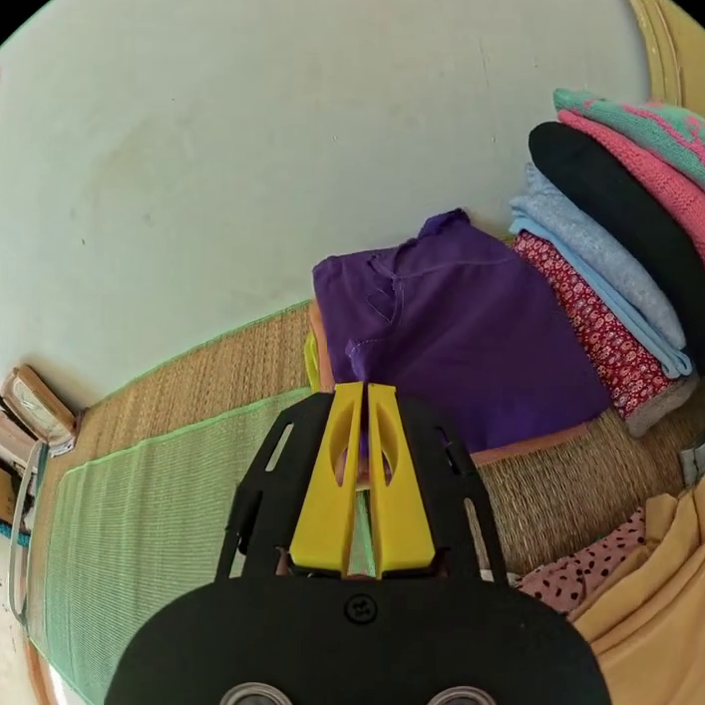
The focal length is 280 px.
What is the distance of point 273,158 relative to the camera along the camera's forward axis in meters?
0.39

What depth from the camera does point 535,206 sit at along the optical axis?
326mm

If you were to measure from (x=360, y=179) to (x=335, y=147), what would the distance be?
0.234ft

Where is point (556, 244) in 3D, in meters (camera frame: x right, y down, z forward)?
(0.274, -0.157, 0.307)

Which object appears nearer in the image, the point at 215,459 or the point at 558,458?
the point at 558,458

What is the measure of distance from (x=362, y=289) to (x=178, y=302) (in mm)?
431

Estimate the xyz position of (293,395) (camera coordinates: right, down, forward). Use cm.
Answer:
(-9.6, 6.8, 44.3)

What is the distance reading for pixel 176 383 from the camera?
59.2 centimetres

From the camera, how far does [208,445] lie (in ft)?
1.45

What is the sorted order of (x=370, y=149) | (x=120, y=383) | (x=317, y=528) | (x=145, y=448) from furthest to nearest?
(x=120, y=383)
(x=145, y=448)
(x=370, y=149)
(x=317, y=528)

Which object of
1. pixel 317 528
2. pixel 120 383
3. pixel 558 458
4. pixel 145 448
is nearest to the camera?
pixel 317 528

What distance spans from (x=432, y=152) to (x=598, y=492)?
1.821 ft

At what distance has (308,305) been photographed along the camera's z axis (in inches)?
23.30

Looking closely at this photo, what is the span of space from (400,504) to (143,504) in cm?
60.1

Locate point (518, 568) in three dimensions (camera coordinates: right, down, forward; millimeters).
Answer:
(176, 223, 203)

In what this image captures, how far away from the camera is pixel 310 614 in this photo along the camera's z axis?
0.121 ft

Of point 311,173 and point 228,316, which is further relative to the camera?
point 228,316

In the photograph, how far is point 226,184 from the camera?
411 millimetres

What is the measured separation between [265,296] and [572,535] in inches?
25.91

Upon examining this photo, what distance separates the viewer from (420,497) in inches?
2.64

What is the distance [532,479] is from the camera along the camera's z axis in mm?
258

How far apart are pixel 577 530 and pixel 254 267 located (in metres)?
0.66

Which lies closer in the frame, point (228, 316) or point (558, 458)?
point (558, 458)
